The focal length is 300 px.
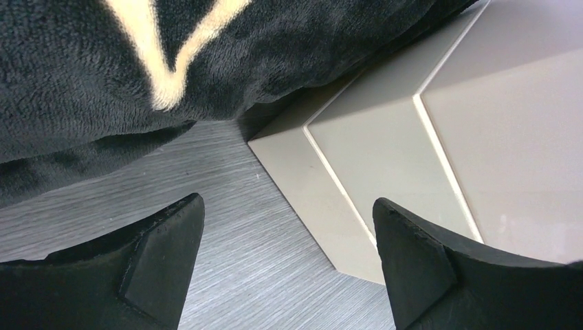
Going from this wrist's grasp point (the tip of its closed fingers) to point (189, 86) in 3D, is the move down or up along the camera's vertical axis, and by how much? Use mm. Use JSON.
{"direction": "up", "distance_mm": 49}

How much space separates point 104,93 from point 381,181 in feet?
0.500

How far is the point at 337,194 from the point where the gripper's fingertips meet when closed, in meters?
0.083

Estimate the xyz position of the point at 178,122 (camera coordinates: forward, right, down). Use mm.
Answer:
(157, -60, -23)

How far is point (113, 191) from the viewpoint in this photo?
0.657ft

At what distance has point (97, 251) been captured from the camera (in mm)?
76

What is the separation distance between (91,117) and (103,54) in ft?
0.128

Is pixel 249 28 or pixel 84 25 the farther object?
pixel 249 28

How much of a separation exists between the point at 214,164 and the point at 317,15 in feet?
0.492

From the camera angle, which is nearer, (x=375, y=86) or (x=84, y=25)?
(x=84, y=25)

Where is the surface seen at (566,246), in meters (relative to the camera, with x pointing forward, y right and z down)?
(0.136, 0.128, 0.037)

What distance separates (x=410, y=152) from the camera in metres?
0.158

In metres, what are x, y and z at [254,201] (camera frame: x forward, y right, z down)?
(0.265, -0.033, 0.030)

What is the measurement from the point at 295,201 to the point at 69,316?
223 millimetres

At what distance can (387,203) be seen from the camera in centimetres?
13.0

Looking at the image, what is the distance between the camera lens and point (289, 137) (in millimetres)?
217

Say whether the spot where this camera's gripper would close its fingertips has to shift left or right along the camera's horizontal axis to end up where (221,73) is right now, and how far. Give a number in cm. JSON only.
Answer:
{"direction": "left", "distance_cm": 2.8}

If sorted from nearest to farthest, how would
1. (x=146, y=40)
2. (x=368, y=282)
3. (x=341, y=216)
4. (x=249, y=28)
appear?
(x=146, y=40), (x=249, y=28), (x=341, y=216), (x=368, y=282)

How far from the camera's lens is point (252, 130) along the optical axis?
0.885ft

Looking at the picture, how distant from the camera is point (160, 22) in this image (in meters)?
0.088

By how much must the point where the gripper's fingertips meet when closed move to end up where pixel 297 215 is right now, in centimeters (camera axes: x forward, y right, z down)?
(14.4, 0.8, 3.0)

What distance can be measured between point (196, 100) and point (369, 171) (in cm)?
11.3

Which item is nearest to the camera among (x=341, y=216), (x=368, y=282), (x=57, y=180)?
(x=57, y=180)

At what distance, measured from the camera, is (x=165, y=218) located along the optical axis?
106 mm

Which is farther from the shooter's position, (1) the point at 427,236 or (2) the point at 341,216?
(2) the point at 341,216

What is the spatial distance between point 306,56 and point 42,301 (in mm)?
137

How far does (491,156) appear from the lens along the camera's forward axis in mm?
132
